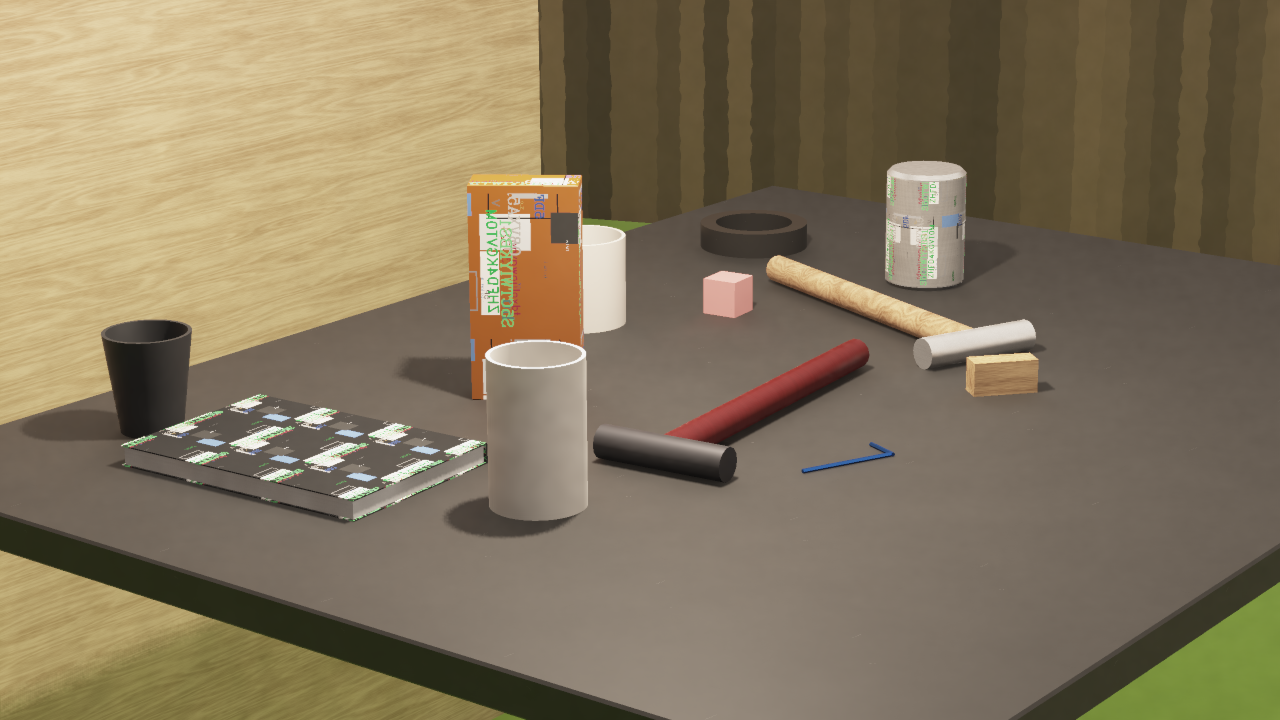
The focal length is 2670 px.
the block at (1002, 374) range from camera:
2.17 m.
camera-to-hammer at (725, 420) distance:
2.05 m.
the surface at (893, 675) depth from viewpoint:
1.62 m.
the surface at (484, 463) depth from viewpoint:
2.01 m.
